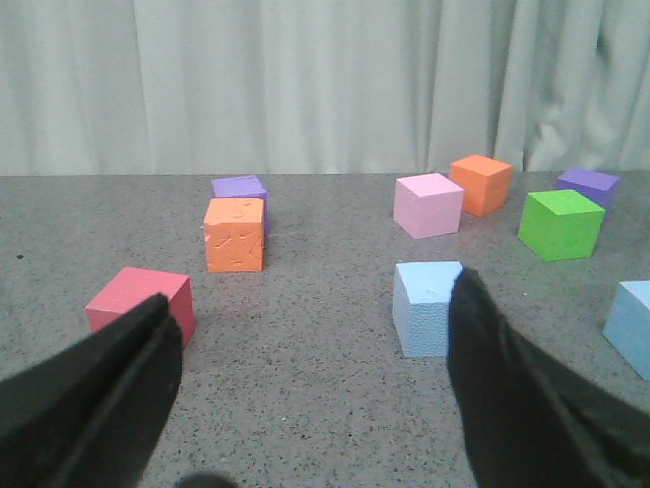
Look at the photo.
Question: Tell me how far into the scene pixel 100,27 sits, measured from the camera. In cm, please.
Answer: 70.2 centimetres.

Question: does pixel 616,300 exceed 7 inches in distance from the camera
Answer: Yep.

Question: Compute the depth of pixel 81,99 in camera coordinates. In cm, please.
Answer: 74.5 centimetres.

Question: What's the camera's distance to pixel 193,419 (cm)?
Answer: 37.3 centimetres.

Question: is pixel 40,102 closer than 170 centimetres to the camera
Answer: Yep.

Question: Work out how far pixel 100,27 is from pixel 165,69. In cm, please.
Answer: 9.9 centimetres.

